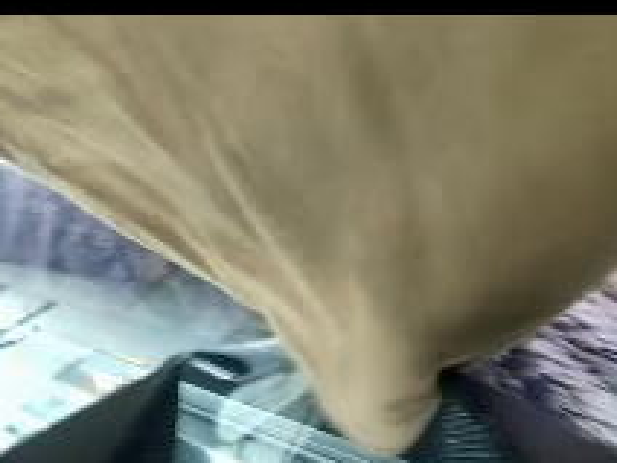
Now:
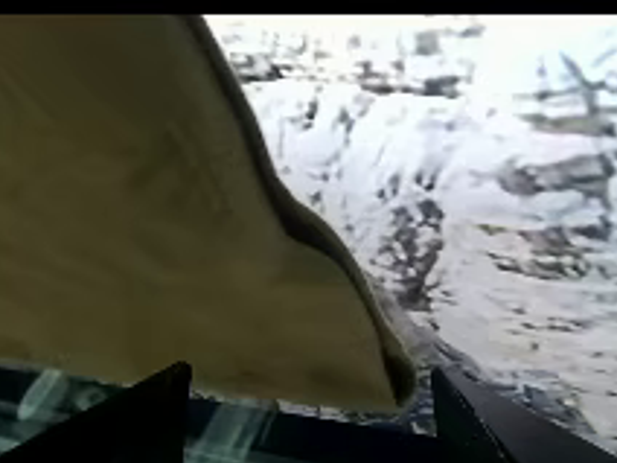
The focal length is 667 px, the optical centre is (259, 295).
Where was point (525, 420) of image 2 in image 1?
on the gripper
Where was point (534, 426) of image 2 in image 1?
on the gripper
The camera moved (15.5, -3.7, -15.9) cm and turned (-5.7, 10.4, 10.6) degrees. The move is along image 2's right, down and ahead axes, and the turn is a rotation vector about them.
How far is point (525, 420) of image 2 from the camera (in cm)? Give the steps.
Same point in image 1: it moves with the camera, so can't triangulate
Depth ≈ 13.9 cm
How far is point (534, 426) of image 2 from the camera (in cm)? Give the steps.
Same point in image 1: it moves with the camera, so can't triangulate
Depth ≈ 13.6 cm
